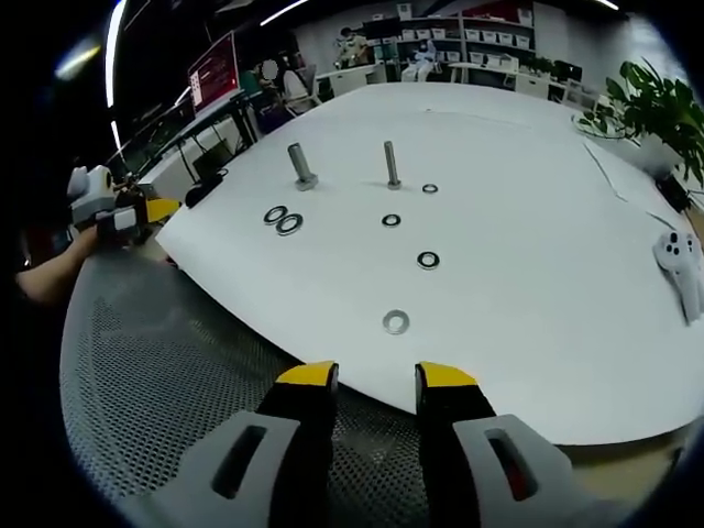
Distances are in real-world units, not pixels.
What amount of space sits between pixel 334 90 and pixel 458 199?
11.847ft

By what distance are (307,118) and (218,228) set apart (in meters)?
0.532

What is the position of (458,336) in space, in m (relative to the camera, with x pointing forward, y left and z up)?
(0.146, -0.065, -0.050)

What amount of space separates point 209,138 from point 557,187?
2.169 metres

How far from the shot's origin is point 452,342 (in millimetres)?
144

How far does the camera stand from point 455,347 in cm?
14.2

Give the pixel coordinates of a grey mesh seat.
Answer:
[165,374]

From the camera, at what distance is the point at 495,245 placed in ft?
0.611

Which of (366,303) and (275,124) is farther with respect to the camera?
(275,124)

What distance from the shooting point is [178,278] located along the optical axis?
0.254 metres

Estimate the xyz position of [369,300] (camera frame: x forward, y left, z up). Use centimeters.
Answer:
(17.9, -0.3, -2.9)

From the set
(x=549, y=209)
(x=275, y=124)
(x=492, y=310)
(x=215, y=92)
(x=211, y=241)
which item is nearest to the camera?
(x=492, y=310)

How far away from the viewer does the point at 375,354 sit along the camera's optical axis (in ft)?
0.495

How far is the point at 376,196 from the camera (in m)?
0.263

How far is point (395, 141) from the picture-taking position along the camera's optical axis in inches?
14.17

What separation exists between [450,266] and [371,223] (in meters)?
0.093

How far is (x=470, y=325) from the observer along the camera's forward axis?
149 mm

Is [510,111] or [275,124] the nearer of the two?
[510,111]
